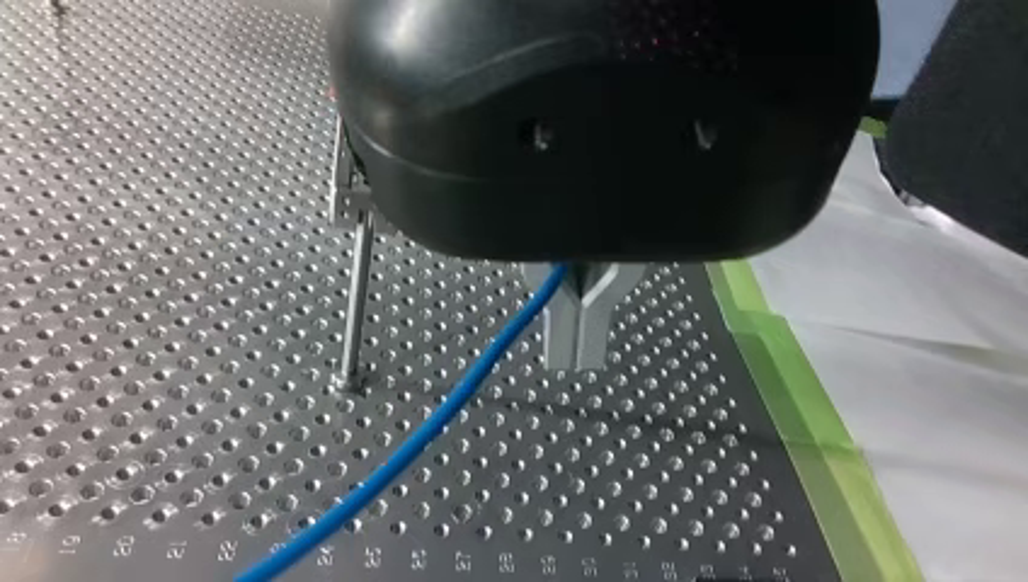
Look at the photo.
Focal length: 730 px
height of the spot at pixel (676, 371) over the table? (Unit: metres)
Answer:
The spot at pixel (676, 371) is 0.000 m above the table.
